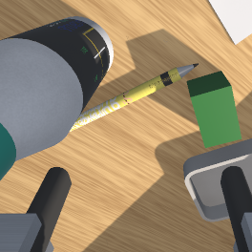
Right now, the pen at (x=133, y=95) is seven centimetres from the gripper tips.
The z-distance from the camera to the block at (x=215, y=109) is seventeen centimetres.
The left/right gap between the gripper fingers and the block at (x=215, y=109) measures five centimetres to the right.
